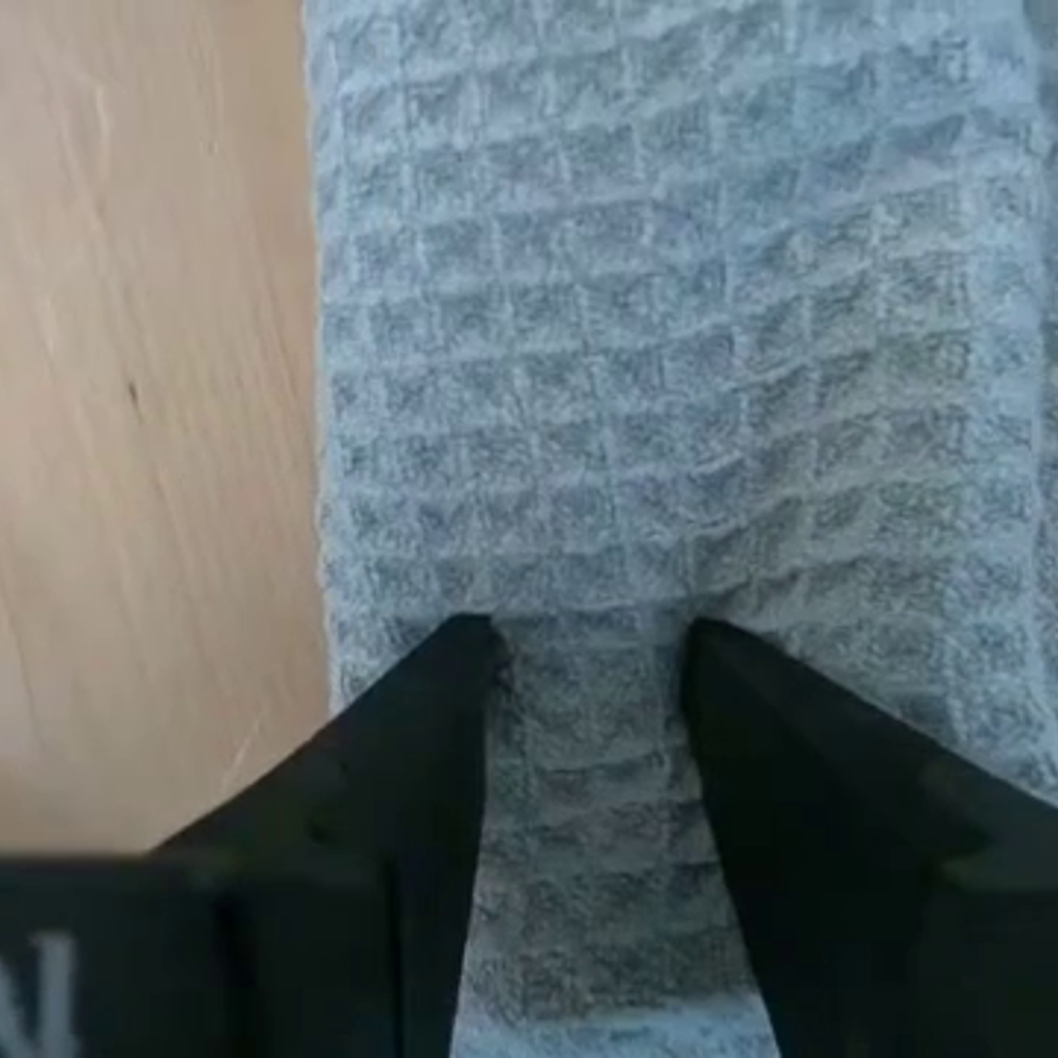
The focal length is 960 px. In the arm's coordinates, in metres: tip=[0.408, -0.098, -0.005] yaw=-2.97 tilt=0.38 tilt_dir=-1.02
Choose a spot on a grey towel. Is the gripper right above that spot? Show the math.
Grey towel: at (730, 295)
Going straight down, the gripper lands at: (579, 694)
Gap right in the picture ≈ 0.016 m
Gap up in the picture ≈ 0.044 m
Picture right, in the arm's axes = (cos(yaw), sin(yaw)) = (cos(-2.97), sin(-2.97)) = (-0.985, -0.171)
Picture up, in the arm's axes = (-sin(yaw), cos(yaw)) = (0.171, -0.985)
Move = gap right × picture right + gap up × picture up = 0.016 × (-0.985, -0.171) + 0.044 × (0.171, -0.985) = (-0.008, -0.046) m
Target = tip + move = (0.408, -0.098) + (-0.008, -0.046) = (0.400, -0.144) m
Distance to move = √((-0.008)² + (-0.046)²) = 0.047 m
Lined up (within 0.02 m)? 0.047 ≥ 0.02, so no
